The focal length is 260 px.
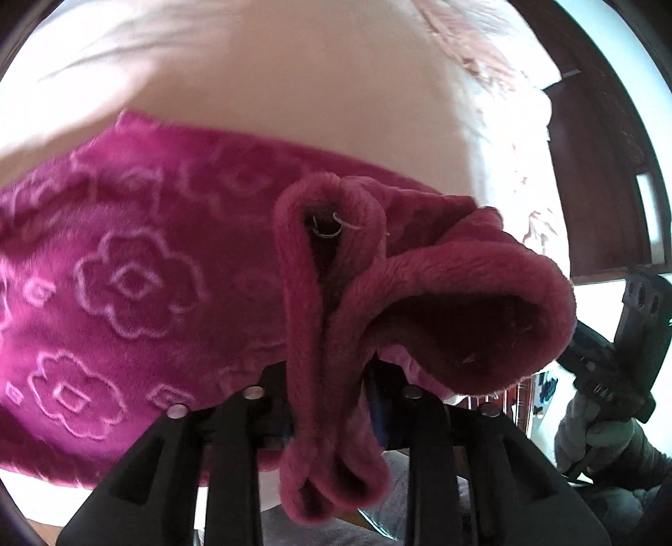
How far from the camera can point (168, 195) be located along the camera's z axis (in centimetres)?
16.3

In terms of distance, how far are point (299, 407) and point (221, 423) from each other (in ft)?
0.091

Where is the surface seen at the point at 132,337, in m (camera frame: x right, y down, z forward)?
(-0.147, 0.043, 0.146)

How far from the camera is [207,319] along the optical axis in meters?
0.179

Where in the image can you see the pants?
(318, 318)

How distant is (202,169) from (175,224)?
1.96 inches

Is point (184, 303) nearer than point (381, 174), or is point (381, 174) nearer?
point (184, 303)

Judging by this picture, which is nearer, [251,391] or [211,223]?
[251,391]

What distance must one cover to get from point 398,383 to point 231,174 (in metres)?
0.193

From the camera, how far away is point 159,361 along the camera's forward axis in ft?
0.509

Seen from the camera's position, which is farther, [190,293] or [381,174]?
[381,174]

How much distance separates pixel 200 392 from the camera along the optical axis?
0.549 ft

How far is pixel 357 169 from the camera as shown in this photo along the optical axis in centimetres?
23.9

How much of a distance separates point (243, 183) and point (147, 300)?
11.9 centimetres

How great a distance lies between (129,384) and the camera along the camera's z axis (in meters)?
0.138

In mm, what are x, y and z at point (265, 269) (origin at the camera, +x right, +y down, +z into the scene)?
(-53, -7, 200)

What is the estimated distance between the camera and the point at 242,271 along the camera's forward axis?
0.192m

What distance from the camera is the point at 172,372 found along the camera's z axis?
0.159m
